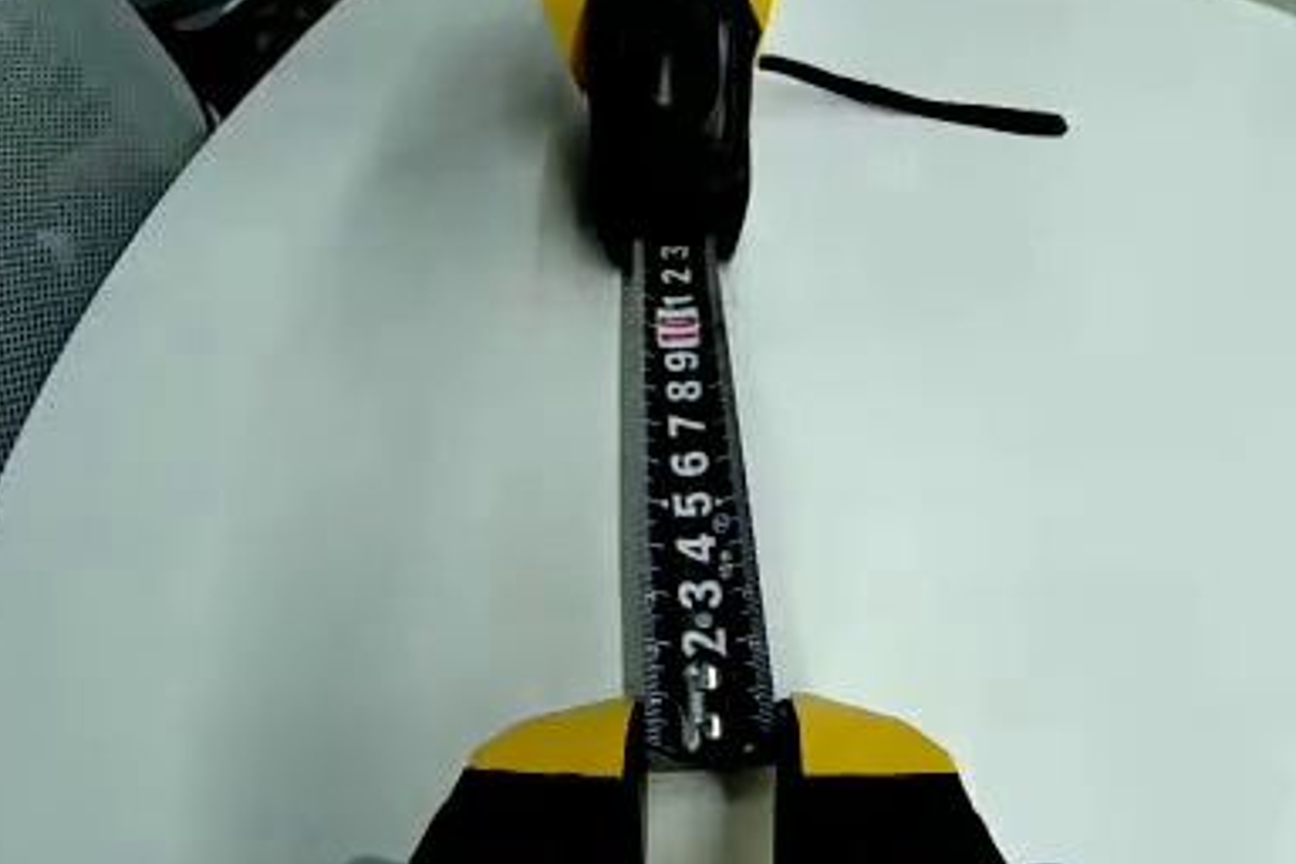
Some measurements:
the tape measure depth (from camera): 137 millimetres.
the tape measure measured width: 24 millimetres.
